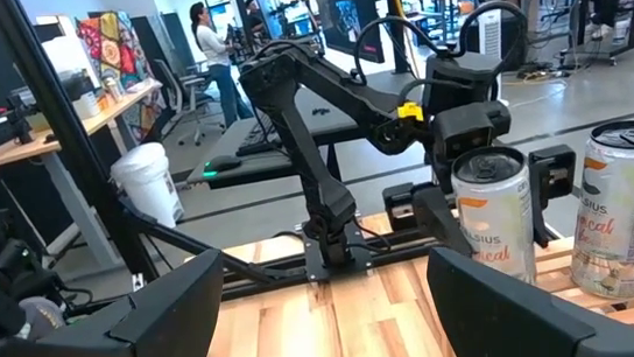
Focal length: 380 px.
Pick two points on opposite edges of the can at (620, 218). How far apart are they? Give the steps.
Real size ≈ 15.9 cm
Edges: (611, 296), (633, 121)
Apparent size = √((633 - 611)² + (296 - 121)²) = 176 px
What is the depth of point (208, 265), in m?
0.09
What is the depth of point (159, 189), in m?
2.90
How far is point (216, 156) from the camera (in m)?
1.26
